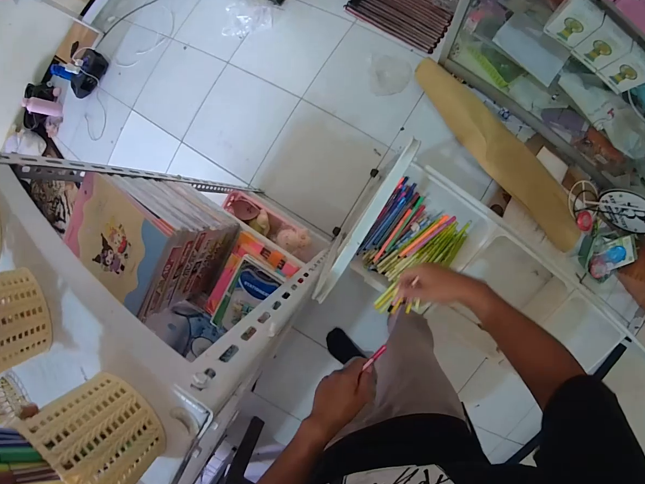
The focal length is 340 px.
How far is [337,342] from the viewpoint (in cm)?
128.5

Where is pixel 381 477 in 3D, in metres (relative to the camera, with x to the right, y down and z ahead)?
(0.057, 0.255, 0.293)

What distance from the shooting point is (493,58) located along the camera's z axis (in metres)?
0.843

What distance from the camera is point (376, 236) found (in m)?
0.798

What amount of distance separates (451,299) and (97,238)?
57.9 centimetres

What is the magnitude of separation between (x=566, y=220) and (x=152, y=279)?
50.64 inches

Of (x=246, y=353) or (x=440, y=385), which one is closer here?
(x=246, y=353)

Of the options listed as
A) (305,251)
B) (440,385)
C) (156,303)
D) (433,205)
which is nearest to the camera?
(156,303)

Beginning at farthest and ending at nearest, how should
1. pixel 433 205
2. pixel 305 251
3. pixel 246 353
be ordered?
1. pixel 305 251
2. pixel 433 205
3. pixel 246 353

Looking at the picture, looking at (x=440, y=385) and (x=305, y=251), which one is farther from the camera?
(x=305, y=251)

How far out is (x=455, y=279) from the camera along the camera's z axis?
1.727ft

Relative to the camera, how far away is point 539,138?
104.7 cm

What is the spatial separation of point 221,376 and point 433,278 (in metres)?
0.414

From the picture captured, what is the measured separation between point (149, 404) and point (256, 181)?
44.64 inches

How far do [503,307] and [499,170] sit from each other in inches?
29.35

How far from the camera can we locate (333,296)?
142.8 centimetres

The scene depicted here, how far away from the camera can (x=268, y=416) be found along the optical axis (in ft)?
4.699

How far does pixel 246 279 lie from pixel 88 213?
28.9cm

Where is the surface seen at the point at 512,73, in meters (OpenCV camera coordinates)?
(0.621, -0.562, 0.878)

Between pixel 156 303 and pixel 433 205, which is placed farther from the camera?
pixel 433 205

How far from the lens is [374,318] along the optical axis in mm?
1424

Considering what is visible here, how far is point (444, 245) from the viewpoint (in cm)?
78.6

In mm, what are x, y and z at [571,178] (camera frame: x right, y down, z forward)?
(938, -238, 1000)
